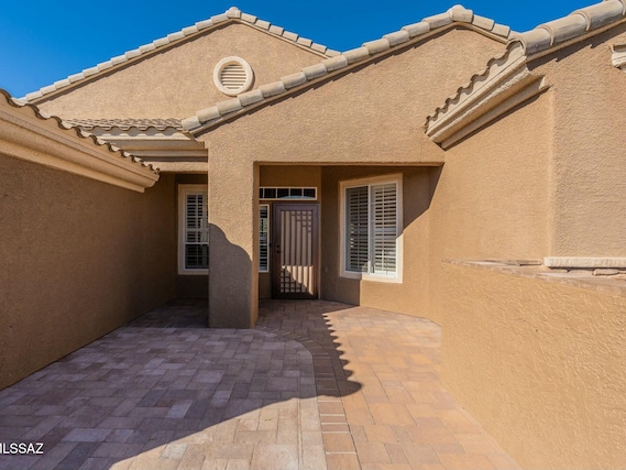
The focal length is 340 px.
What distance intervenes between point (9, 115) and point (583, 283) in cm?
618

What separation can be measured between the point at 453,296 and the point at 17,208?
19.9ft

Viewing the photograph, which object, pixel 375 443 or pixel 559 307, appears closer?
pixel 559 307

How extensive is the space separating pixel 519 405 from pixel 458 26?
7.93 metres

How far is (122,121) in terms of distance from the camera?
9609 mm

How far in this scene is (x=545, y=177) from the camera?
463 cm

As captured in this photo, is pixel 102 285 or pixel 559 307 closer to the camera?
pixel 559 307

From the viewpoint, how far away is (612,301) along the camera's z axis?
2317mm

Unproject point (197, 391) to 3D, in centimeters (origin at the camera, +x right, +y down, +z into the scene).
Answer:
(-153, 207, 446)

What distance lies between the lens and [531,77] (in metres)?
4.55

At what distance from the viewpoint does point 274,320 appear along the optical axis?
8000mm

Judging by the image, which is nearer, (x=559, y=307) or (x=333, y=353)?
(x=559, y=307)

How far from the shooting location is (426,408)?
13.8 feet

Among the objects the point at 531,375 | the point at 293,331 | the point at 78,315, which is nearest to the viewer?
the point at 531,375

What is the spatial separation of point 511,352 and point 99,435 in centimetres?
423

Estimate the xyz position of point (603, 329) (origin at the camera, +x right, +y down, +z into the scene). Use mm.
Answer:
(1955, 638, 2386)

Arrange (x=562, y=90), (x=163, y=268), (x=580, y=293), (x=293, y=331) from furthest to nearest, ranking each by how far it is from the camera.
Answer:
(x=163, y=268), (x=293, y=331), (x=562, y=90), (x=580, y=293)

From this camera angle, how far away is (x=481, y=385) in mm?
3860

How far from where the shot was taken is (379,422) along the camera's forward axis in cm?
390

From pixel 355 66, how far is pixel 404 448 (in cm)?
690

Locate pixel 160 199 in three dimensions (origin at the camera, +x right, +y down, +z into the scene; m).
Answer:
(-4.28, -0.98, 9.37)

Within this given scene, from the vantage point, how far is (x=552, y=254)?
4.54m

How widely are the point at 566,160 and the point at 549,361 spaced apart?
9.52 ft
